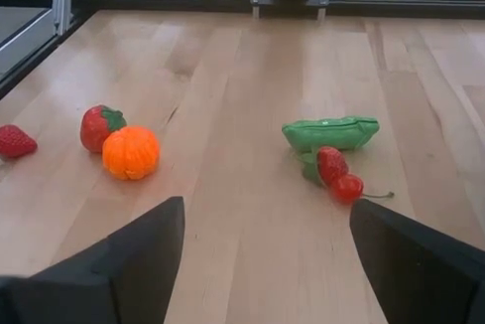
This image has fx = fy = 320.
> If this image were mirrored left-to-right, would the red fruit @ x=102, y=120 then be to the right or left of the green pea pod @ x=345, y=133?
right
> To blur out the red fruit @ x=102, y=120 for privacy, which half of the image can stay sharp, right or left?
right
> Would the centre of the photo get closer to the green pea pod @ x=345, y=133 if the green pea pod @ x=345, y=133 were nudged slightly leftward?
yes
